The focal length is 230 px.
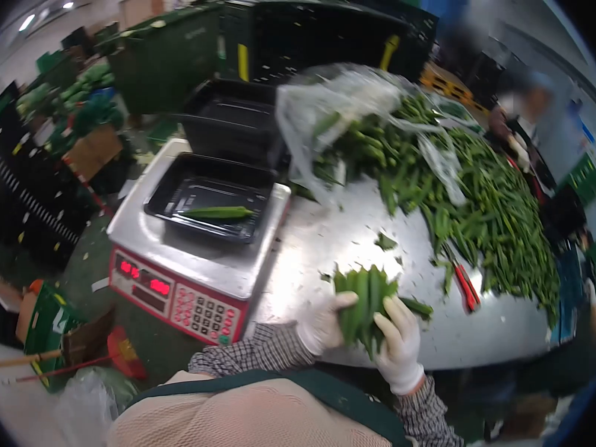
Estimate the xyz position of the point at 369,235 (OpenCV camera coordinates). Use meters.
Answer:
(0.163, 0.027, 0.507)

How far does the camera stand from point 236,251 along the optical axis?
350 millimetres

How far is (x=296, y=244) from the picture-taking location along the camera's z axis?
48.0 cm

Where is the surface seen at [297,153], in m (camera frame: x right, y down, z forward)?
(-0.001, -0.126, 0.401)

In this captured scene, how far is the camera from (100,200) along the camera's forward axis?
4.167ft

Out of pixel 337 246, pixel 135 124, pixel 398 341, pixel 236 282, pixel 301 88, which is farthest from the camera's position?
pixel 135 124

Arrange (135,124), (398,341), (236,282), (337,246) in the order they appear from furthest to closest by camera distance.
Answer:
(135,124) → (337,246) → (236,282) → (398,341)

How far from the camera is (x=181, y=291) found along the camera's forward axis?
33.3 cm

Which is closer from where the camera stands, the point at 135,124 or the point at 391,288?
the point at 391,288

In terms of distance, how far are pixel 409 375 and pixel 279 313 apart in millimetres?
258

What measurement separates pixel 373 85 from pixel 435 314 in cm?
53.7

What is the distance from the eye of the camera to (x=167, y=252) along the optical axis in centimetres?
32.9

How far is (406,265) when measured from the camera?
47.7cm

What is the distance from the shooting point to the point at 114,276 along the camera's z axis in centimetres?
33.8

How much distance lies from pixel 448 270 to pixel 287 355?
444 mm

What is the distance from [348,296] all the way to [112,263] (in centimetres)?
44.5

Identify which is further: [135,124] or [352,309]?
[135,124]

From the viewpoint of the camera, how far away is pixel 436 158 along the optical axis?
53.9 cm

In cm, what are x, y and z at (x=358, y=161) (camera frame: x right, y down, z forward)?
(16.3, -16.5, 57.7)

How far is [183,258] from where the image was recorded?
328 millimetres

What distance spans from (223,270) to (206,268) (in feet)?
0.086

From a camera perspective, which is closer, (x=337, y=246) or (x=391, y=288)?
(x=391, y=288)

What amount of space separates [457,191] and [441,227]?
132 mm
